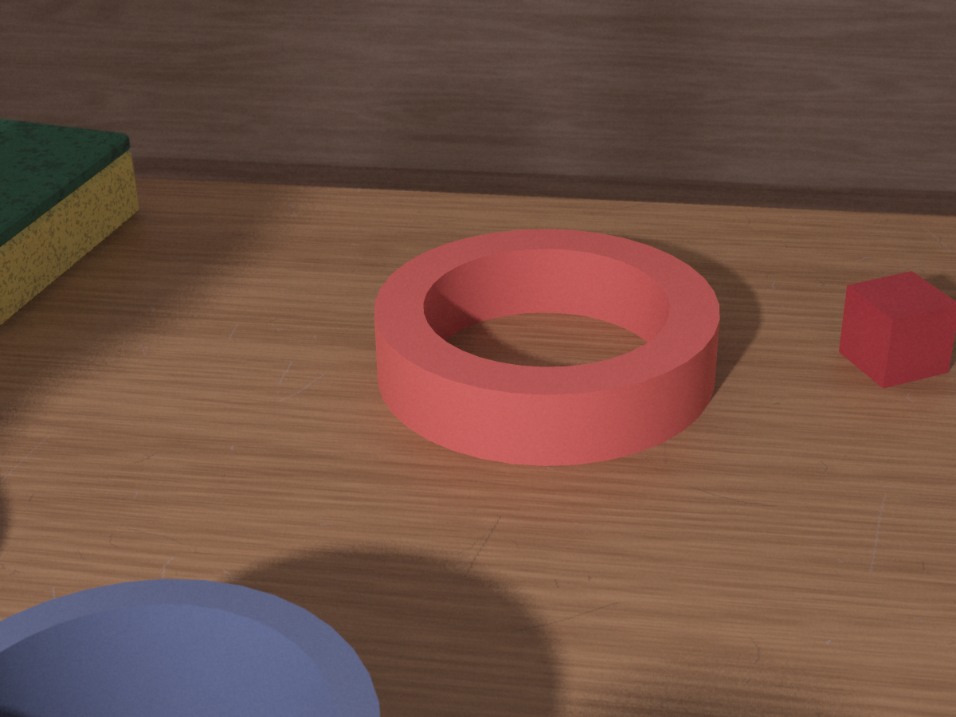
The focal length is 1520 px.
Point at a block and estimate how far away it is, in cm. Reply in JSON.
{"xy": [898, 329], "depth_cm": 45.9}
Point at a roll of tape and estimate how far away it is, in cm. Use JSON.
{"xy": [550, 397], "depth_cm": 42.4}
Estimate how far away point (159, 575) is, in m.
0.395
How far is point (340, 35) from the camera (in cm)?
280.6
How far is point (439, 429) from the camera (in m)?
0.442
